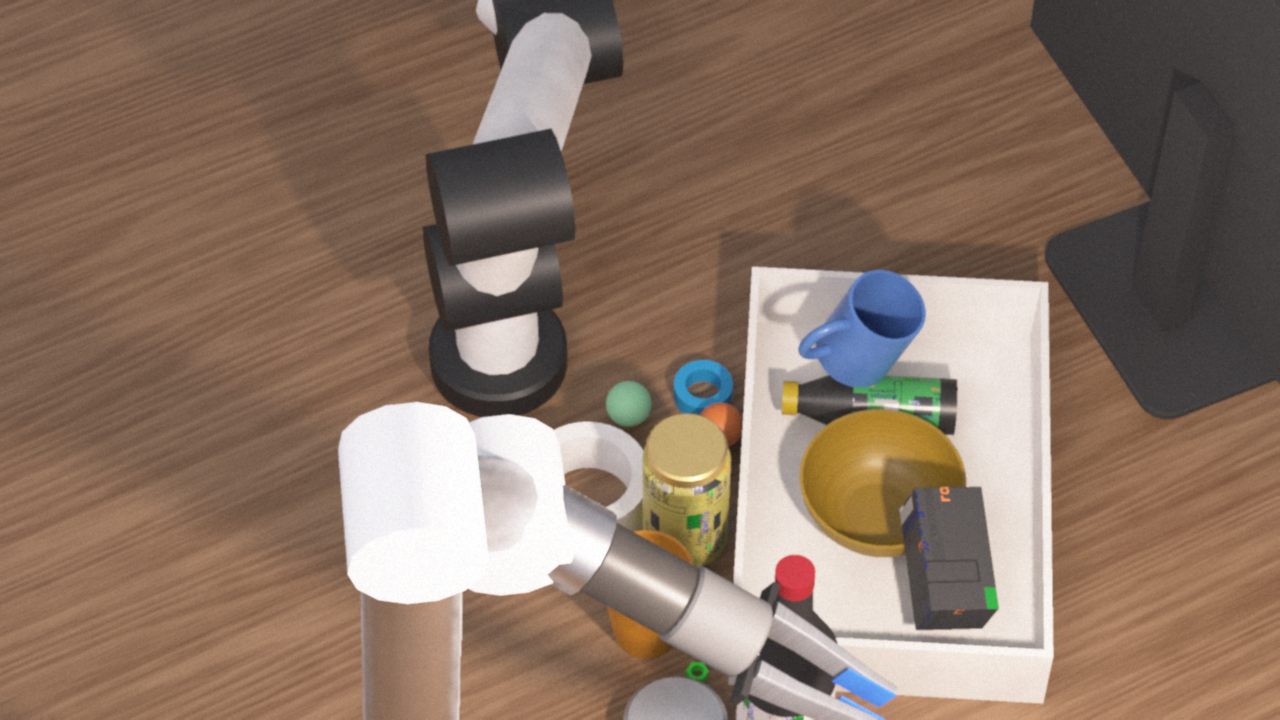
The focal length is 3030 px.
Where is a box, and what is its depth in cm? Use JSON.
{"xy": [948, 558], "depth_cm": 246.6}
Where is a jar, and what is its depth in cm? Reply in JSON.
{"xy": [688, 484], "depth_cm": 247.1}
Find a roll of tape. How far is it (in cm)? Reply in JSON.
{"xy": [701, 375], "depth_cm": 268.6}
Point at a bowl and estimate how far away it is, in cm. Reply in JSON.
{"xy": [873, 476], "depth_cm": 262.4}
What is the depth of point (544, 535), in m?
2.014
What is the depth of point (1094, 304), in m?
2.730
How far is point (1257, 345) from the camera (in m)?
2.600
